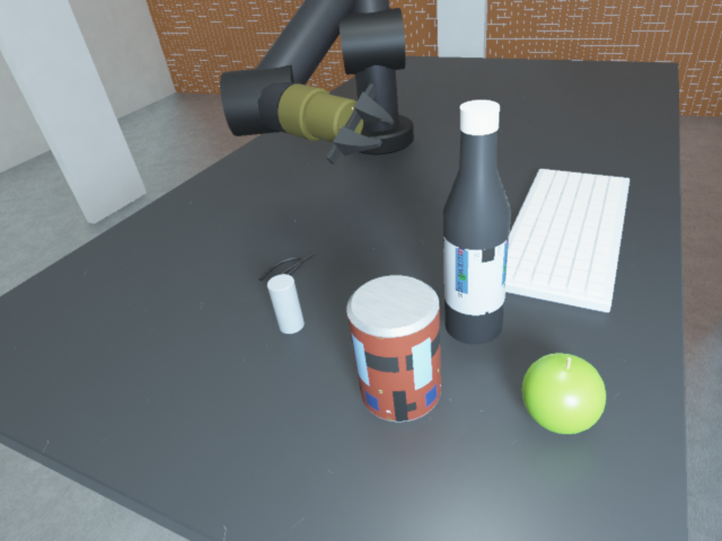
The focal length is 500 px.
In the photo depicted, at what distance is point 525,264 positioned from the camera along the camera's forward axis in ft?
1.852

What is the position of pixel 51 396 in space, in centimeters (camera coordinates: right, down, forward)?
(-30.5, 12.4, 50.9)

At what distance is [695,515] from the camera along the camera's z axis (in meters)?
1.023

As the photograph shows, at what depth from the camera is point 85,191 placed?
2.349 metres

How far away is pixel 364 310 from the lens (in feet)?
1.276

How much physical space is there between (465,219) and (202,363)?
0.305m

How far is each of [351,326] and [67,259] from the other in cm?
52.5

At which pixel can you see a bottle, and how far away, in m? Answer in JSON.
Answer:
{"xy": [476, 231], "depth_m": 0.417}

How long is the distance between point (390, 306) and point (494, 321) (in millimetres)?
145

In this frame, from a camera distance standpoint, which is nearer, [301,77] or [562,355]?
[562,355]

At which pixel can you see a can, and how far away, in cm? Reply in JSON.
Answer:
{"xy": [396, 346], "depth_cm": 37.4}

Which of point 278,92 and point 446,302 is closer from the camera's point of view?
point 446,302

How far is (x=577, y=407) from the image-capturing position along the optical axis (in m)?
0.367

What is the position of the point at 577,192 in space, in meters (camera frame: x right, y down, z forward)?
(0.308, -0.112, 0.690)

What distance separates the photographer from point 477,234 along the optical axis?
0.419 metres

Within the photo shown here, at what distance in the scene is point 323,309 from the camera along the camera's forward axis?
1.864 feet

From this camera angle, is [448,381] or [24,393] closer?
[448,381]

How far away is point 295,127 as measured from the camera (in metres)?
0.707

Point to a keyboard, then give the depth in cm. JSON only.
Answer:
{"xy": [568, 239], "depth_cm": 59.5}

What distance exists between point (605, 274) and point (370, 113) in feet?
1.173
